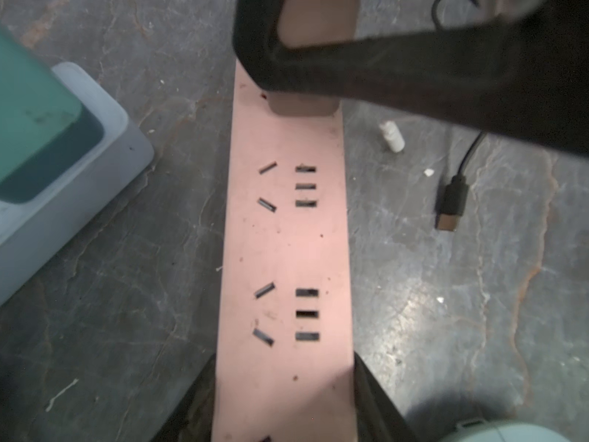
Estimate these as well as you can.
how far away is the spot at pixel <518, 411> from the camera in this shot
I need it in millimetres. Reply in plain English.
108 mm from the camera.

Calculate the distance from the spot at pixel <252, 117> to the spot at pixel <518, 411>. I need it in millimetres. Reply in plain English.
Around 159 mm.

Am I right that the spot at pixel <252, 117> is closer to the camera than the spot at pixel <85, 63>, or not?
Yes.

